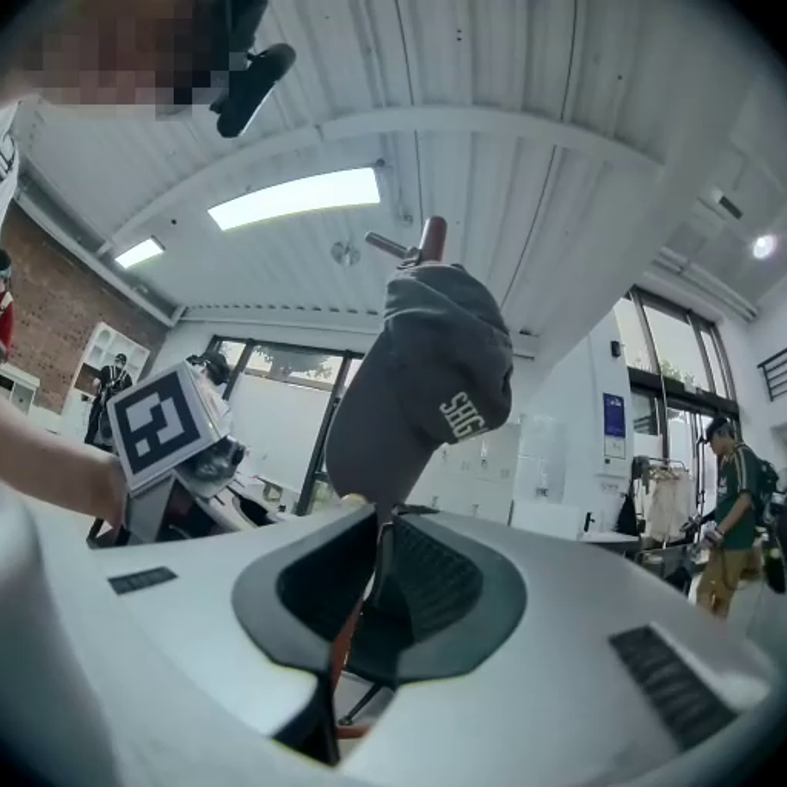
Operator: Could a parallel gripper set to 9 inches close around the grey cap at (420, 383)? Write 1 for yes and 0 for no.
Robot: 1
